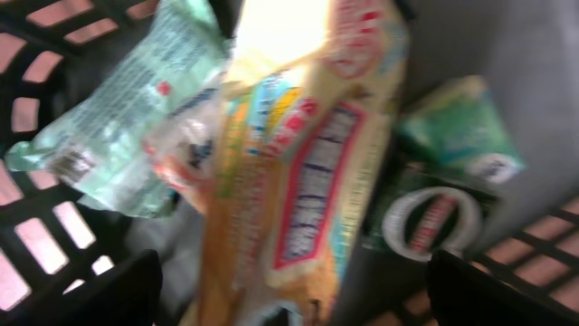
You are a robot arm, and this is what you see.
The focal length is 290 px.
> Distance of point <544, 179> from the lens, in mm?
It's about 234 mm away.
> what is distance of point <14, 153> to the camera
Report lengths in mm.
The depth is 131 mm.
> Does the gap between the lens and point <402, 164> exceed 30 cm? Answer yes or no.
No
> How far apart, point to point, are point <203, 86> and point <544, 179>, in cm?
26.7 cm or so.
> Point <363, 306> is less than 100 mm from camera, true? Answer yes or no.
No
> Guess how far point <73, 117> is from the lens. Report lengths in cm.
About 13.0 cm.
